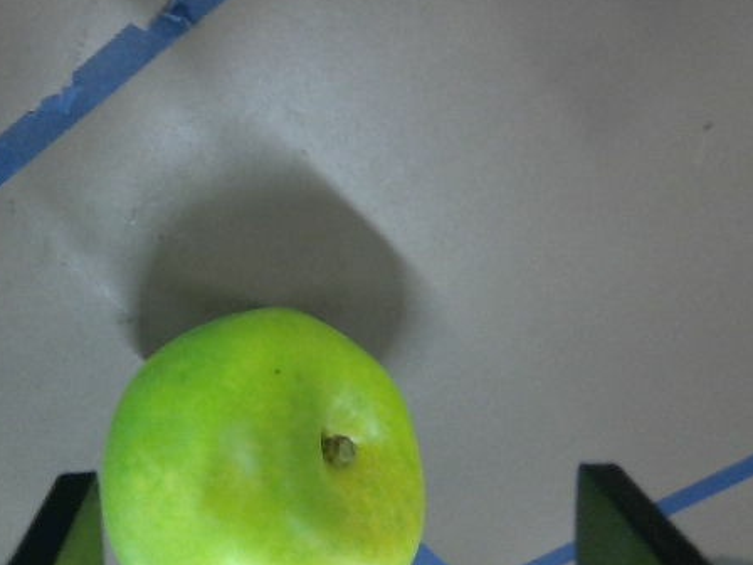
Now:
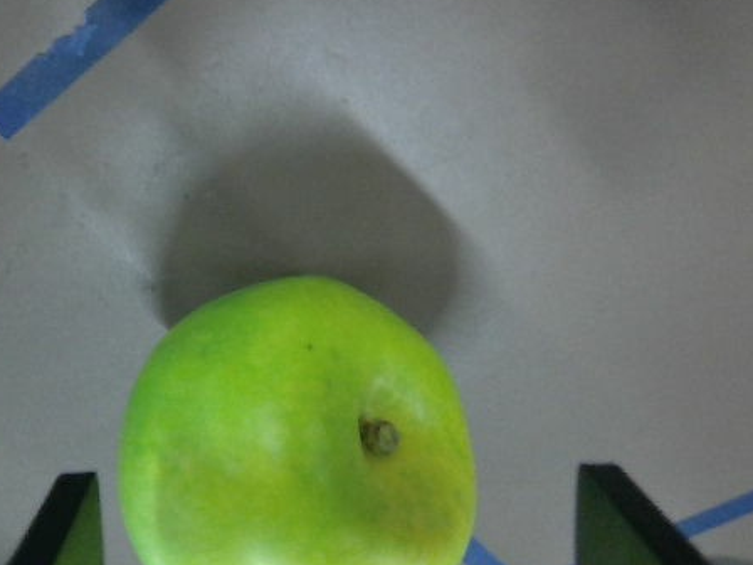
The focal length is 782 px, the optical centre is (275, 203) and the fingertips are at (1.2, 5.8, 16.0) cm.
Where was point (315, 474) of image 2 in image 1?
[283, 484]
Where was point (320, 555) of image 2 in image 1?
[289, 556]
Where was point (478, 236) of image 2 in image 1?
[423, 269]
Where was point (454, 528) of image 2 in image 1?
[406, 530]
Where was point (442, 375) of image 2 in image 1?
[394, 394]
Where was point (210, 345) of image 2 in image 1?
[189, 372]
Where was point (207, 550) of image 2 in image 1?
[188, 556]
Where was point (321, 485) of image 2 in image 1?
[289, 493]
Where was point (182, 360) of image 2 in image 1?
[163, 386]
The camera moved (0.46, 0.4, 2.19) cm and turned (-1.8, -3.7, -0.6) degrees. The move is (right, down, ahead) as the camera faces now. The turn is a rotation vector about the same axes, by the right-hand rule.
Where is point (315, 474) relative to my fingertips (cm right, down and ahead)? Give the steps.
Match in image 1: (283, 484)
Lens distortion: small
Corrected for the turn = (283, 484) rotated by (1.8, 3.7, 0.6) degrees = (330, 458)
Parallax in y = 458 − 474 = -16 px
Pixels from centre = 458 − 203 = 255 px
Depth = (focal length × move down − pixels from centre × move ahead) ÷ parallax = (782 × 0.4 − 255 × 2.19) ÷ (-16) = (312.8 − 558.45) ÷ (-16) = -245.65 ÷ (-16) = 15.4 cm
Right of the camera = (x − centre x) × depth ÷ focal length = (315 − 275) × 15.4 ÷ 782 = 0.8 cm
Down from the camera = (y − centre y) × depth ÷ focal length = (474 − 203) × 15.4 ÷ 782 = 5.3 cm
Offset = (right, down, depth) − fingertips = (0.8, 5.3, 15.4) − (1.2, 5.8, 16.0) = (-0.4, -0.5, -0.6) cm
Between the fingers? yes
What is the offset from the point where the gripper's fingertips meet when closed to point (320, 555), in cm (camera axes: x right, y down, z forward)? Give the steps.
Match in image 1: (289, 556)
Lens distortion: small
Corrected for the turn = (289, 556) rotated by (1.8, 3.7, 0.6) degrees = (336, 528)
Parallax in y = 528 − 555 = -27 px
Pixels from centre = 528 − 203 = 325 px
Depth = (focal length × move down − pixels from centre × move ahead) ÷ parallax = (782 × 0.4 − 325 × 2.19) ÷ (-27) = (312.8 − 711.75) ÷ (-27) = -398.95 ÷ (-27) = 14.8 cm
Right of the camera = (x − centre x) × depth ÷ focal length = (320 − 275) × 14.8 ÷ 782 = 0.9 cm
Down from the camera = (y − centre y) × depth ÷ focal length = (555 − 203) × 14.8 ÷ 782 = 6.7 cm
Offset = (right, down, depth) − fingertips = (0.9, 6.7, 14.8) − (1.2, 5.8, 16.0) = (-0.3, 0.9, -1.2) cm
Between the fingers? yes
